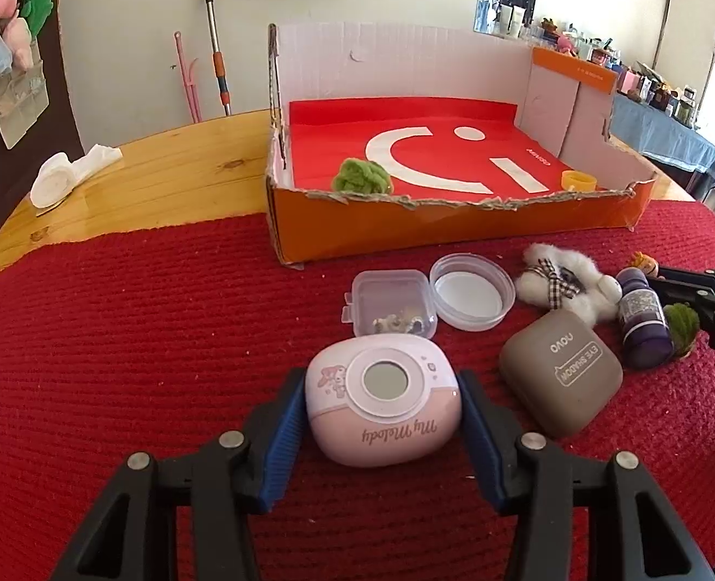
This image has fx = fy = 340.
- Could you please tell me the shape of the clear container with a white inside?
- The clear container with a white inside is round.
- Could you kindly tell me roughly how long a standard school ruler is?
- About 30 centimetres
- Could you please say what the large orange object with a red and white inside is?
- An open cardboard box
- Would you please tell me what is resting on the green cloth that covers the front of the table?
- The cloth is actually red rather than green, and small items such as a white fluffy toy are resting on it.
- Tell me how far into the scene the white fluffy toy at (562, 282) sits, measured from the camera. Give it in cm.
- About 14.3 centimeters
